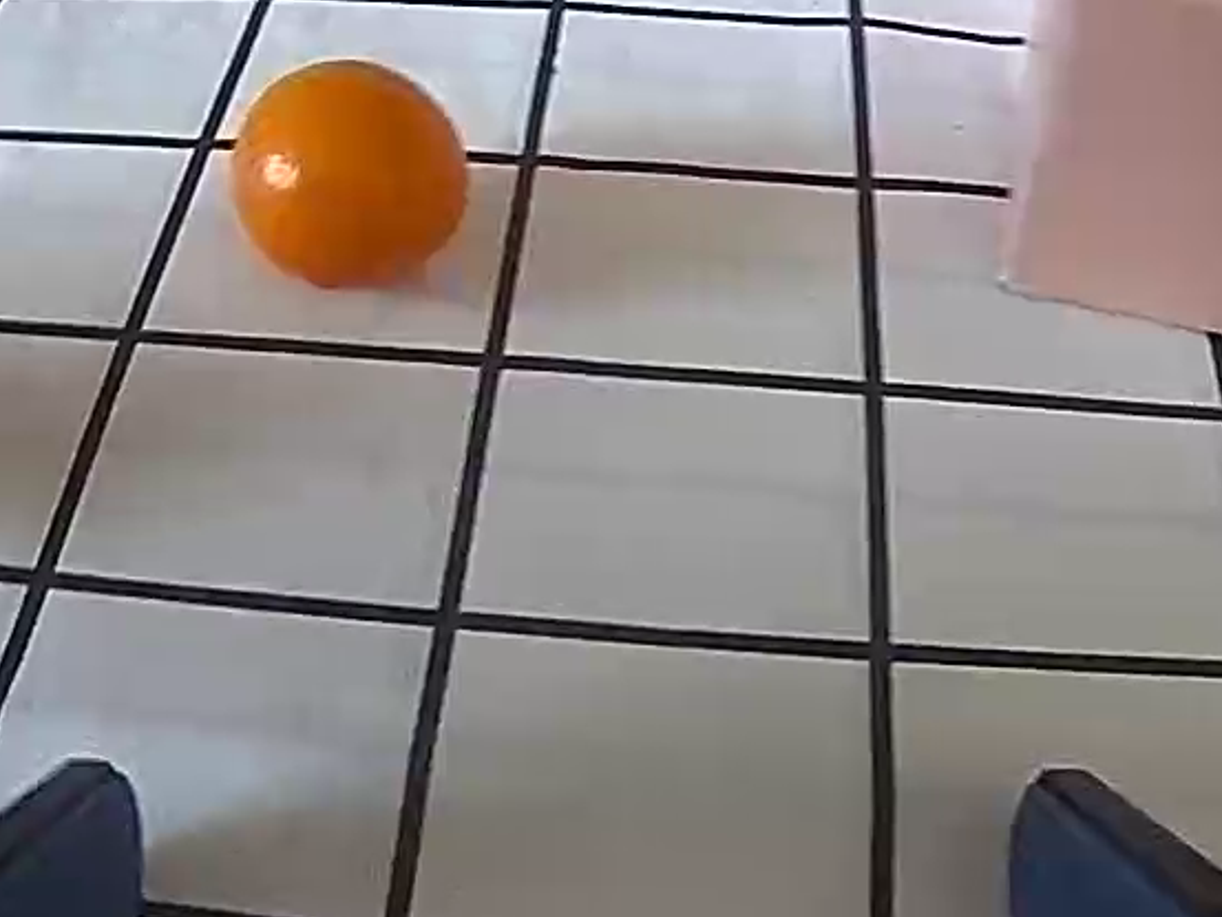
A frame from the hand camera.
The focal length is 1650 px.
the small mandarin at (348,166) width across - 30 millimeters
